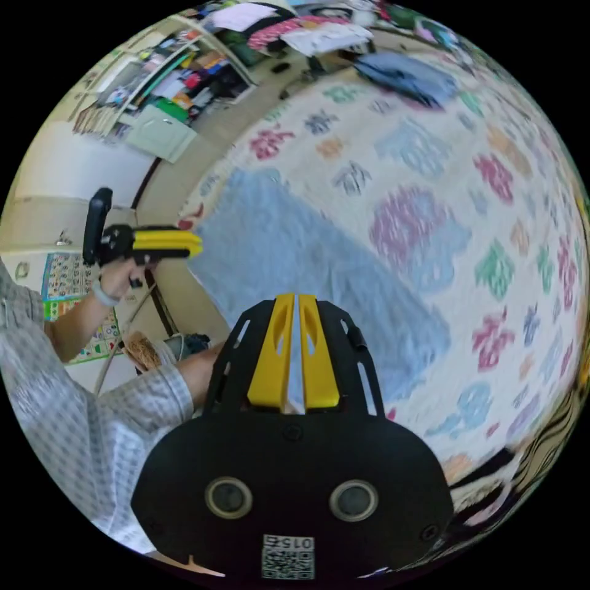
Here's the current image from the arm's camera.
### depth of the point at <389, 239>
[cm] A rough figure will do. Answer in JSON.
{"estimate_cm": 28}

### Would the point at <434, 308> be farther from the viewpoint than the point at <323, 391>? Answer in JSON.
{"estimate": true}

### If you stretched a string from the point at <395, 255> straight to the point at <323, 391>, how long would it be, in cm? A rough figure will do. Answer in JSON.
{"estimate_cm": 30}

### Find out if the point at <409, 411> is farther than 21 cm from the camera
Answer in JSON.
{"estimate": true}

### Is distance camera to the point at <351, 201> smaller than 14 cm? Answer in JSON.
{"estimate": false}

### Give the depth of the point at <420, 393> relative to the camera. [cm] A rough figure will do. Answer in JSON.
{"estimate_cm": 26}

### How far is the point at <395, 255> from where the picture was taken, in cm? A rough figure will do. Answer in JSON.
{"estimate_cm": 28}

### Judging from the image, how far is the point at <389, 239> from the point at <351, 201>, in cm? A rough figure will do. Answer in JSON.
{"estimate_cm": 11}

